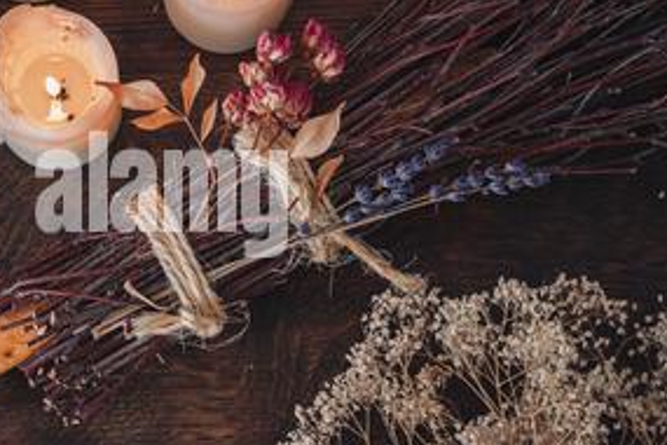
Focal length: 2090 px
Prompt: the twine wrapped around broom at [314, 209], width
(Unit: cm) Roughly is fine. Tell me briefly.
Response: Measured across, the twine wrapped around broom at [314, 209] comes to 2 centimetres.

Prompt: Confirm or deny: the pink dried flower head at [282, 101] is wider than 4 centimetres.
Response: nope

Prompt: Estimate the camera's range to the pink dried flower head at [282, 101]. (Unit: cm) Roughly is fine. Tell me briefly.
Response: Measured from the camera, the pink dried flower head at [282, 101] is 97 centimetres away.

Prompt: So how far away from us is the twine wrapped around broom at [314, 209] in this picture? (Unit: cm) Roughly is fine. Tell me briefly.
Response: The twine wrapped around broom at [314, 209] lies at roughly 99 centimetres from the camera.

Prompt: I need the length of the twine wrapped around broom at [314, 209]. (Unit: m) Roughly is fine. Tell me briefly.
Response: The longest side of the twine wrapped around broom at [314, 209] is approximately 0.11 metres.

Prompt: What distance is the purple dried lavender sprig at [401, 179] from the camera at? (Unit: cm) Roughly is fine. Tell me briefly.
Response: The depth of the purple dried lavender sprig at [401, 179] is 98 centimetres.

